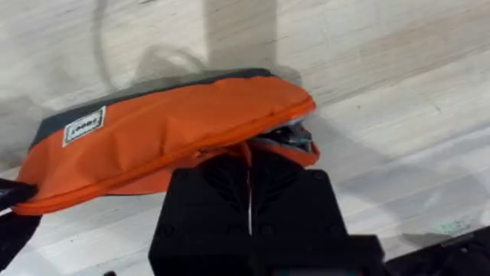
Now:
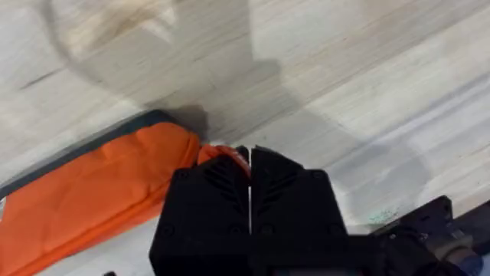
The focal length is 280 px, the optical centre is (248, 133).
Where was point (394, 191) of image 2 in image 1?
[474, 198]
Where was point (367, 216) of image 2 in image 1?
[438, 223]
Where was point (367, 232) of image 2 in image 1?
[434, 241]
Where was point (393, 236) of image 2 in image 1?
[464, 250]
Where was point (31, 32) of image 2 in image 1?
out of view
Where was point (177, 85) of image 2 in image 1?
[289, 29]
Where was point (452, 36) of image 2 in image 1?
out of view
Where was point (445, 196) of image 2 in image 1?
out of view
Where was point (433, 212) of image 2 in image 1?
out of view
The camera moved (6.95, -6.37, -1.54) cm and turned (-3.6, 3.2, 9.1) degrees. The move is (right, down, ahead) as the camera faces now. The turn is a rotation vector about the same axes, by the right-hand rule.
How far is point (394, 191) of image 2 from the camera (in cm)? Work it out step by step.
Match in image 1: (474, 198)
Lens distortion: small
Corrected for the turn = (474, 198) rotated by (3.6, -3.2, -9.1) degrees = (453, 144)
Parallax in x = 453 - 394 = 59 px
Pixels from centre = 453 - 248 = 205 px
Depth = (focal length * move right - pixels from centre * move ahead) / parallax = (280 * 6.95 - 205 * (-1.54)) / 59 = (1946 - (-315.7)) / 59 = 2261.7 / 59 = 38.3 cm
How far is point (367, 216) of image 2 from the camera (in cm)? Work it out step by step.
Match in image 1: (438, 223)
Lens distortion: small
Corrected for the turn = (438, 223) rotated by (3.6, -3.2, -9.1) degrees = (423, 173)
Parallax in x = 423 - 367 = 56 px
Pixels from centre = 423 - 248 = 175 px
Depth = (focal length * move right - pixels from centre * move ahead) / parallax = (280 * 6.95 - 175 * (-1.54)) / 56 = (1946 - (-269.5)) / 56 = 2215.5 / 56 = 39.6 cm
